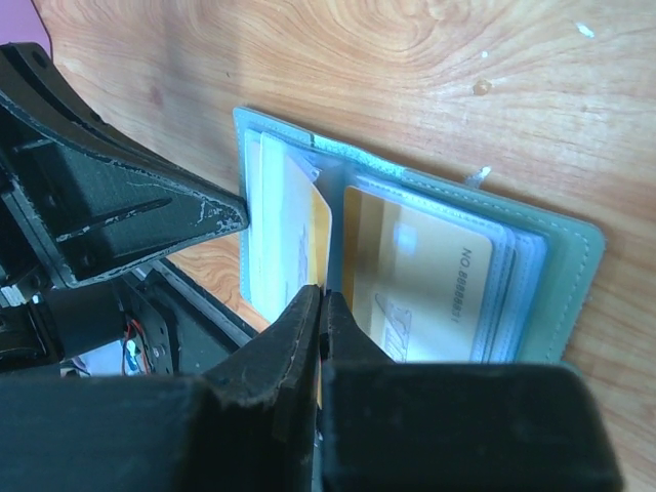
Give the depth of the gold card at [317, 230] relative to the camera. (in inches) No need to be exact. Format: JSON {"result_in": 7}
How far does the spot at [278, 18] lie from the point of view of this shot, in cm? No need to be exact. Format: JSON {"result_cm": 17}
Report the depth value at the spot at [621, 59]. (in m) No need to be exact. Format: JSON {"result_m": 0.09}
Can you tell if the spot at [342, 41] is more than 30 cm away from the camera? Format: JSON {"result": false}
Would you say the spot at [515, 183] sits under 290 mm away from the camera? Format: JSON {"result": true}
